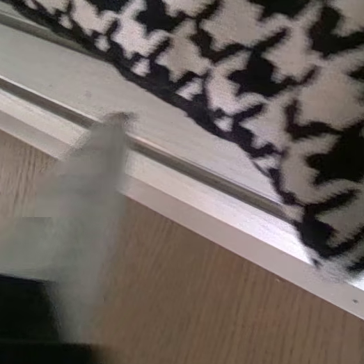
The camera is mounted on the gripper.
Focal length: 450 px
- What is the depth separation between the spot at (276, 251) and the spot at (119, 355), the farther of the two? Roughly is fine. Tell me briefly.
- The gap is 14 cm.
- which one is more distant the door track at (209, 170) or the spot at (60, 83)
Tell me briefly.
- The spot at (60, 83) is the more distant one.
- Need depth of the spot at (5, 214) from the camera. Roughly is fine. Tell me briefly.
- Somewhere near 42 cm.
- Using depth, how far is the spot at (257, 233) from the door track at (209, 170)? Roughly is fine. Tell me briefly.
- Best guess: 4 cm.
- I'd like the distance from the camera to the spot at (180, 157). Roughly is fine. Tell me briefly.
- Looks like 23 cm.
